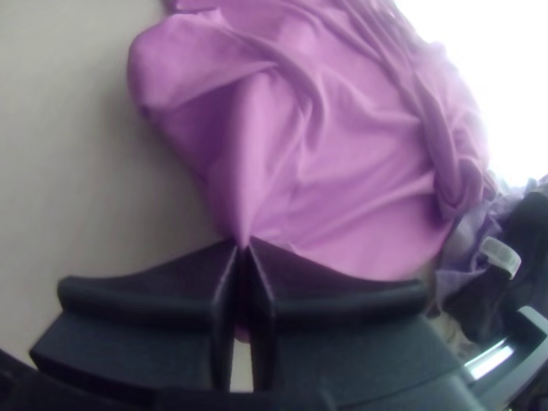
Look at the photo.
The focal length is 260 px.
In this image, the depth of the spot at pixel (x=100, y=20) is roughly 139 millimeters.
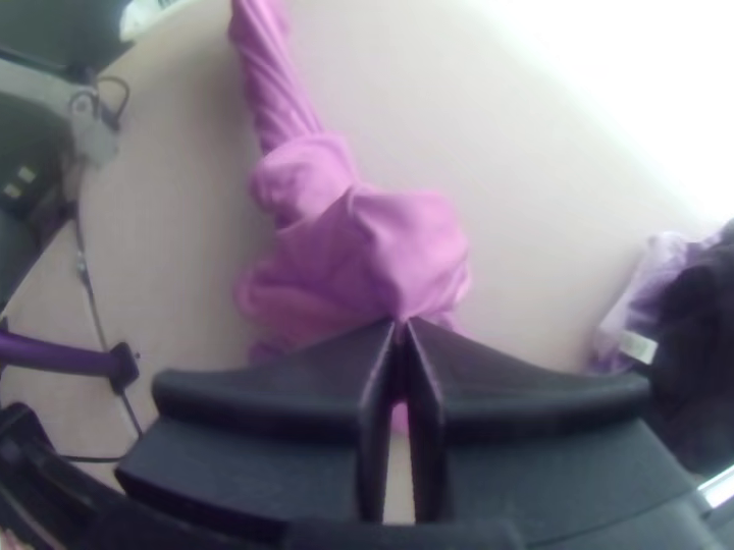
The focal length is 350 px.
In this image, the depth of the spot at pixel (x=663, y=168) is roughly 311 millimeters.
